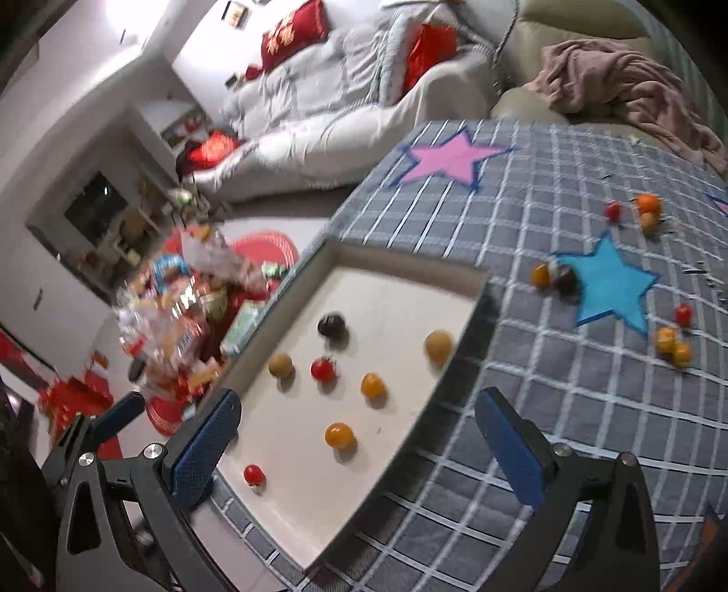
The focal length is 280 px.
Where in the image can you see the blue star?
[610, 285]

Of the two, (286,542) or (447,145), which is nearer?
(286,542)

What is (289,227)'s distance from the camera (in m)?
1.66

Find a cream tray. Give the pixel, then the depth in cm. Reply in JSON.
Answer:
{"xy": [391, 285], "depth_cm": 29.7}

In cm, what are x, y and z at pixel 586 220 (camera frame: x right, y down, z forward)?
(26.6, -10.5, 23.0)

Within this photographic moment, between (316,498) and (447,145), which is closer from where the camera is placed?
(316,498)

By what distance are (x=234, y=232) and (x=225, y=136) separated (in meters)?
1.06

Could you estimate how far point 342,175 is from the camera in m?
1.23

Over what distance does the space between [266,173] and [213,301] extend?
4.098 feet

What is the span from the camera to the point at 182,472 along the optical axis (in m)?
0.06

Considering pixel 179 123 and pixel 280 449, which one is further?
pixel 179 123

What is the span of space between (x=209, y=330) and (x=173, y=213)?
2.42 meters

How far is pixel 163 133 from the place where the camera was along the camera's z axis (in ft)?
9.22

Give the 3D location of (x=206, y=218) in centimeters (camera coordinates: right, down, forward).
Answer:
(-143.5, -88.7, 229.0)

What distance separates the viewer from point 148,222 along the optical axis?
12.002ft

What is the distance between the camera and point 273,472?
0.23 m

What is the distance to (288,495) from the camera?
0.691ft

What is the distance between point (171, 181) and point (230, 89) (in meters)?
2.57

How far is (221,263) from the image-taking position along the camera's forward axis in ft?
2.22
